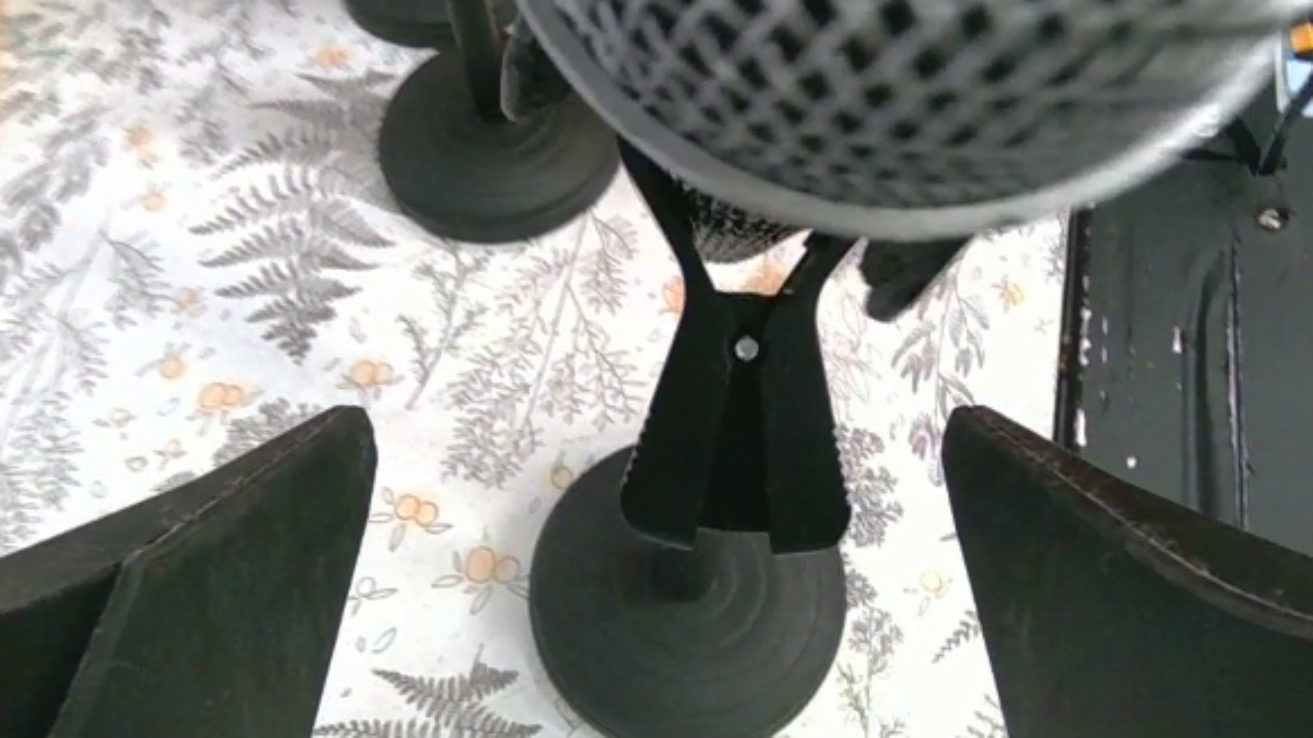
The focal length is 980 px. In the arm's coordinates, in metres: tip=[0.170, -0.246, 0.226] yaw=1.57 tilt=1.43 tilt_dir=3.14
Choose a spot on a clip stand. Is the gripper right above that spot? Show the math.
Clip stand: at (691, 582)
Where the gripper would land: (687, 670)
Error right in the picture ≈ 0.001 m
Error up in the picture ≈ 0.027 m
Picture right, in the arm's axes = (cos(yaw), sin(yaw)) = (cos(1.57), sin(1.57)) = (0.001, 1.000)
Picture up, in the arm's axes = (-sin(yaw), cos(yaw)) = (-1.000, 0.001)
Move = error right × picture right + error up × picture up = 0.001 × (0.001, 1.000) + 0.027 × (-1.000, 0.001) = (-0.027, 0.001) m
Target = tip + move = (0.170, -0.246) + (-0.027, 0.001) = (0.143, -0.245) m
Length of the move = √((-0.027)² + 0.001²) = 0.027 m
Lined up (within 0.02 m)? 0.027 ≥ 0.02, so no
